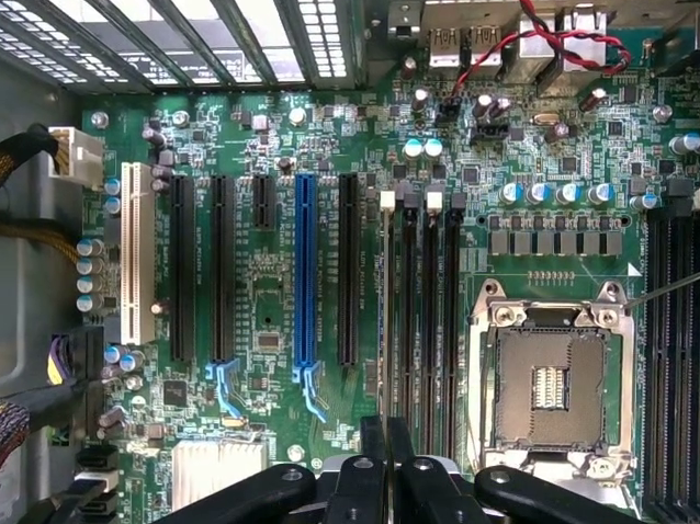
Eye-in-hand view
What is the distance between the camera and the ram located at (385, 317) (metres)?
0.206 metres.
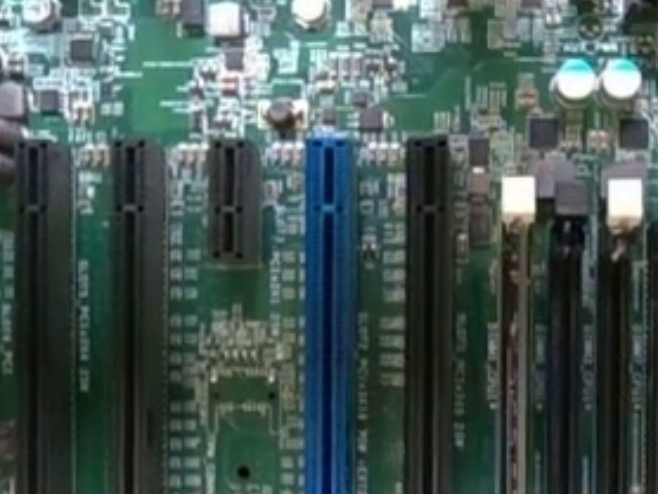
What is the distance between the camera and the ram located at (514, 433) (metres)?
0.186 metres.
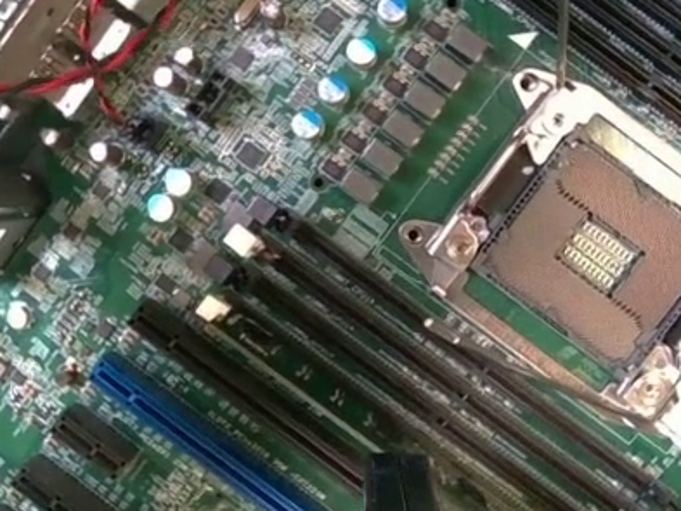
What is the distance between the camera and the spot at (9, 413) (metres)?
0.217 metres.
